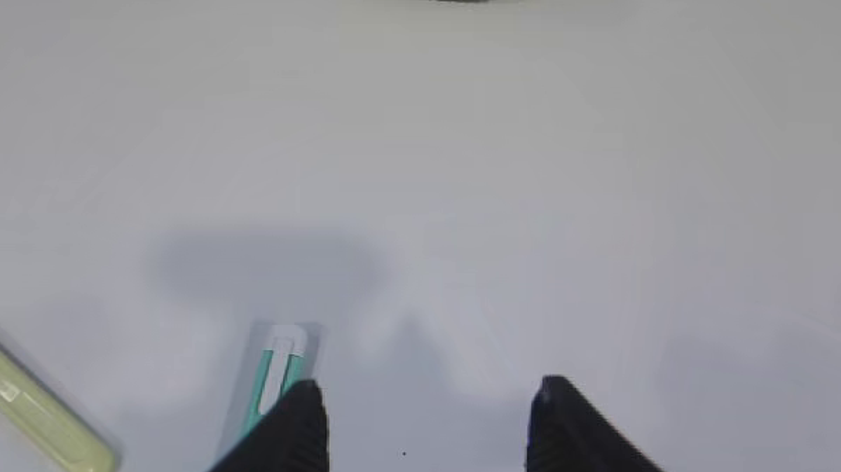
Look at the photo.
the teal pen located at x=276, y=371 side relative to gripper (left/right): left
fingers to the teal pen located at x=276, y=371 forward along the gripper's axis: 12.5 centimeters
